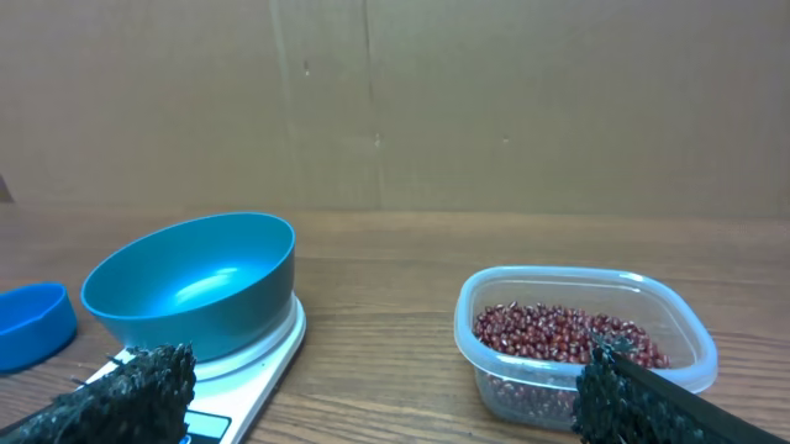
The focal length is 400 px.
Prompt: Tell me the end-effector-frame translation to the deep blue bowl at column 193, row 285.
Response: Go 203 mm left, 156 mm down and 266 mm forward.

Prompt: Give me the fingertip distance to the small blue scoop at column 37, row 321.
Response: My estimate: 432 mm.

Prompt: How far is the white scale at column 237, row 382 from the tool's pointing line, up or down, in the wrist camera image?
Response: Shift 174 mm down to line up.

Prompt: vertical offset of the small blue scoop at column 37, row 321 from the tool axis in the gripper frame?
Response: Go 167 mm down.

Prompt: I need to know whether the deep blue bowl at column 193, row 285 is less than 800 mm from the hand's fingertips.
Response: yes

